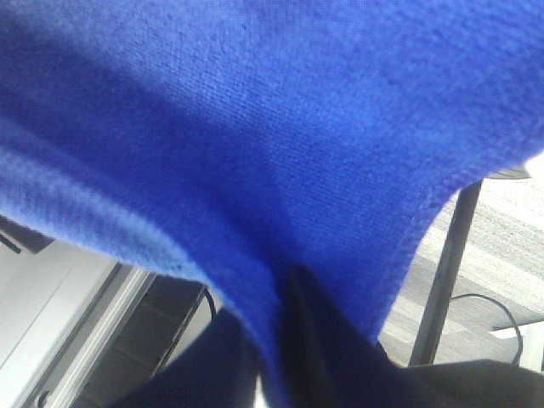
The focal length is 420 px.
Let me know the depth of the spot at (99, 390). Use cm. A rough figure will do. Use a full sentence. The range from the camera to the spot at (99, 390) is 30 cm.
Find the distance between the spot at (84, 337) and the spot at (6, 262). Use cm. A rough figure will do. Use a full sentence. The distance of the spot at (84, 337) from the spot at (6, 262) is about 9 cm.
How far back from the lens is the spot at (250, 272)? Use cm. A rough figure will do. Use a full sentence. Along the camera's viewing axis, the spot at (250, 272) is 11 cm out.
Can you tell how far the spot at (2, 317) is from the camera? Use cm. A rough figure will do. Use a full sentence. In this image, the depth of the spot at (2, 317) is roughly 32 cm.
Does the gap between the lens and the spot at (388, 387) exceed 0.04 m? Yes.
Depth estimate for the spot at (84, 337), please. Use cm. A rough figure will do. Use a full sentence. The spot at (84, 337) lies at roughly 35 cm from the camera.
